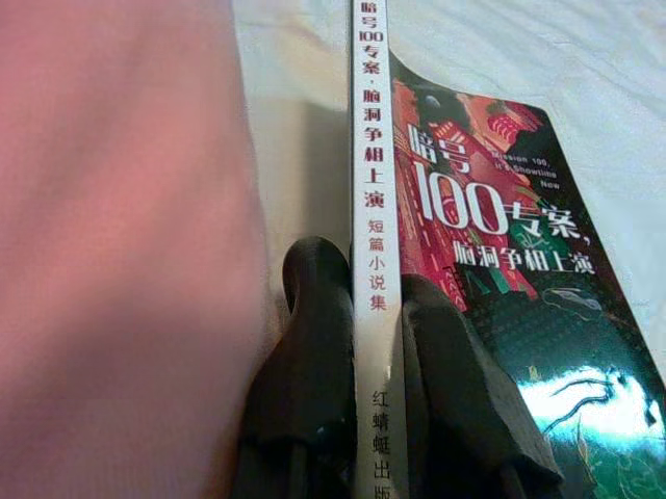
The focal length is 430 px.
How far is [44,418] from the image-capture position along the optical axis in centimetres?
8.8

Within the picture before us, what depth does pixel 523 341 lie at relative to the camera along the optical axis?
12.5 cm

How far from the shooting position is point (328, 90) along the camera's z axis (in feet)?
0.627

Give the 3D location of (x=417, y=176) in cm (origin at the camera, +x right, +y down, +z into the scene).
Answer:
(2.9, -2.7, 15.4)

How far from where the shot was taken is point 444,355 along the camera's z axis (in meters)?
0.067

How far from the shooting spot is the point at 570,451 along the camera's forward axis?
109mm

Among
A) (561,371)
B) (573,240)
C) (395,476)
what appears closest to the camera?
(395,476)

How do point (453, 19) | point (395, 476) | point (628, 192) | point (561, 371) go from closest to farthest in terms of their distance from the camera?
point (395, 476) → point (561, 371) → point (628, 192) → point (453, 19)

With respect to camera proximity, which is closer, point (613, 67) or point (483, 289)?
point (483, 289)

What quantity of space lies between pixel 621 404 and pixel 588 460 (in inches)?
0.89

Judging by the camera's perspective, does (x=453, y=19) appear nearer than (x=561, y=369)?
No

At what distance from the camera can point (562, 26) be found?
10.28 inches

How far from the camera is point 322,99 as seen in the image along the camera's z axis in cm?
18.7

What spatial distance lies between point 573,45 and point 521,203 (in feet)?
0.519

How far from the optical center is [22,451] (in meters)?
0.087

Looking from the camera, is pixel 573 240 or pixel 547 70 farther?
pixel 547 70

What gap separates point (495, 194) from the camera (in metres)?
0.158

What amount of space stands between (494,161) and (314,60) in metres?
0.097

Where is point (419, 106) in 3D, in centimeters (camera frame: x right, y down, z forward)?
(3.4, -6.1, 17.7)

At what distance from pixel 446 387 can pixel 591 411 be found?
81 millimetres

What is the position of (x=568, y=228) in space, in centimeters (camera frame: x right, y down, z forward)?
(8.6, -0.9, 15.8)

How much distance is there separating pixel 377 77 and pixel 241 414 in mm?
88
